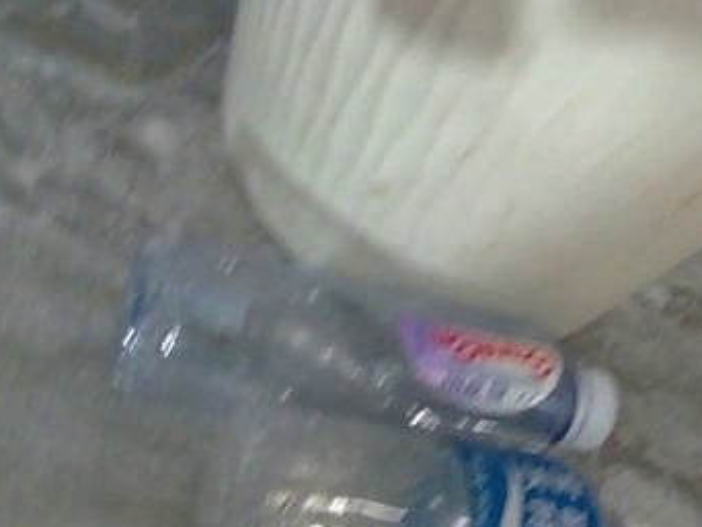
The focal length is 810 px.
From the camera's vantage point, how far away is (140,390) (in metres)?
0.280

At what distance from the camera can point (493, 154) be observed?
0.775 feet

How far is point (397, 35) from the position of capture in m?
0.228

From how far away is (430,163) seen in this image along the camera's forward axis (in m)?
0.251

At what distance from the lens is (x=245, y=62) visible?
0.314 metres

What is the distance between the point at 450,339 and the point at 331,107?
0.283 feet

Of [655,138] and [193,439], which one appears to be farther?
[193,439]

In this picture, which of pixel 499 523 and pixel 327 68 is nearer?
pixel 499 523

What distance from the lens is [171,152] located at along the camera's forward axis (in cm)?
34.5

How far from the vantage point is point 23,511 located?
0.834 feet

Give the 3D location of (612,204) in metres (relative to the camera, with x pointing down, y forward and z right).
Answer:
(-0.018, 0.239, 0.079)

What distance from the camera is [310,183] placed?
0.978 feet

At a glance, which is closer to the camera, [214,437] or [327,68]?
[327,68]

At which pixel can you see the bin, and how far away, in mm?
(606, 64), 195 mm

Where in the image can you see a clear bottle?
(362, 355)

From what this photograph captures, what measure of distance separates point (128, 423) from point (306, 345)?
0.070 metres

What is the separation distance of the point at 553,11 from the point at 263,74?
13.0cm

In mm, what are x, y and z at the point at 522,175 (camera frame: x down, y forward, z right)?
(-26, 238, 51)

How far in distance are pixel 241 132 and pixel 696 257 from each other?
0.251 m
